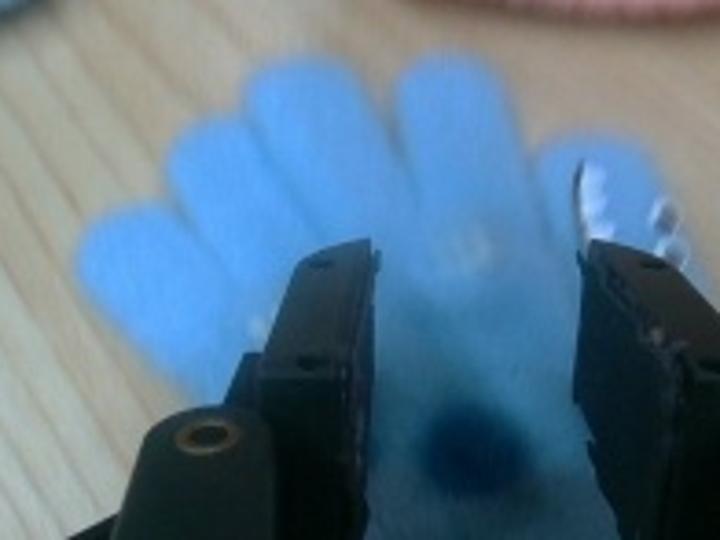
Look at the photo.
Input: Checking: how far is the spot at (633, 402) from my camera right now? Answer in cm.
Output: 8
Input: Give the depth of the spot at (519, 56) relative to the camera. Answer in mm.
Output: 146
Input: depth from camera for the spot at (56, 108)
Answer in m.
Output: 0.14
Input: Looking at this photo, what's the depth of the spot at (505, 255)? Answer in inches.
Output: 4
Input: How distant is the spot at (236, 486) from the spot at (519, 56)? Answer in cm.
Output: 11
